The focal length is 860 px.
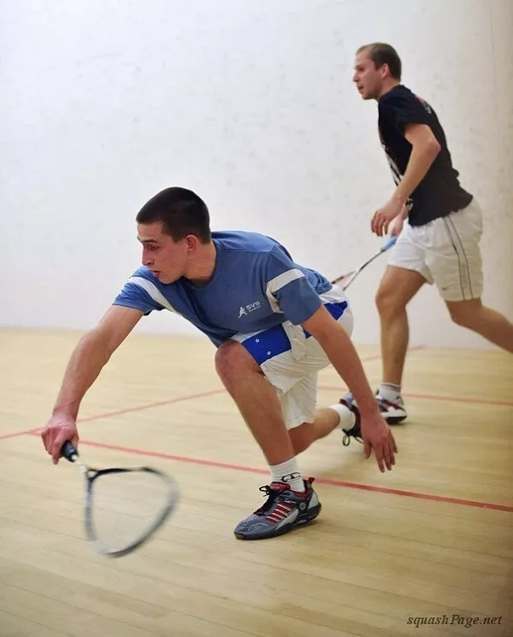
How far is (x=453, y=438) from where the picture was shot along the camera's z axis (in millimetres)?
2477

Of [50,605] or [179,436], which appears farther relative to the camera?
[179,436]

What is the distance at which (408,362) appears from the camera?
4000 mm

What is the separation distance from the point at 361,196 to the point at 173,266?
3.27 meters

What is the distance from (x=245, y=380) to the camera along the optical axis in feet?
5.77

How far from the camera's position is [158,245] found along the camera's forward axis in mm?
1598

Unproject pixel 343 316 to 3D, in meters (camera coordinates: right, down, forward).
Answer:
(0.20, 0.00, 1.95)

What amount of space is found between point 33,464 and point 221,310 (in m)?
0.95

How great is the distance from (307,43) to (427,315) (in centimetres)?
166

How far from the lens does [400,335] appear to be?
2721mm

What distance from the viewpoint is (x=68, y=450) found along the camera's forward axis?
4.58 ft

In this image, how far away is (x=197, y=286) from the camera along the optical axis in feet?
5.62

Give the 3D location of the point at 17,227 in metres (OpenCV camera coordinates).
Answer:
(-1.83, -0.69, 6.61)

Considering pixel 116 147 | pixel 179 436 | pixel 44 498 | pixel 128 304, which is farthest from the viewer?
pixel 116 147

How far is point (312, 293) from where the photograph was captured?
63.0 inches

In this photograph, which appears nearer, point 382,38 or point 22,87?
point 382,38

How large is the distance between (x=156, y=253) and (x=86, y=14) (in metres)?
4.88

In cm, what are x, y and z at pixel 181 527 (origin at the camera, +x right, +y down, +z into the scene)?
(-15, 43, 177)

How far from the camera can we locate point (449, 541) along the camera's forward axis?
1.60m

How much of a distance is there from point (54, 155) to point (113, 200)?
27.9 inches

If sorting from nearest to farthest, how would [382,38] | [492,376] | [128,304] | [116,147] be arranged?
1. [128,304]
2. [492,376]
3. [382,38]
4. [116,147]

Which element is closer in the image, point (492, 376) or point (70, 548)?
point (70, 548)

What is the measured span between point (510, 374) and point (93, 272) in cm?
342
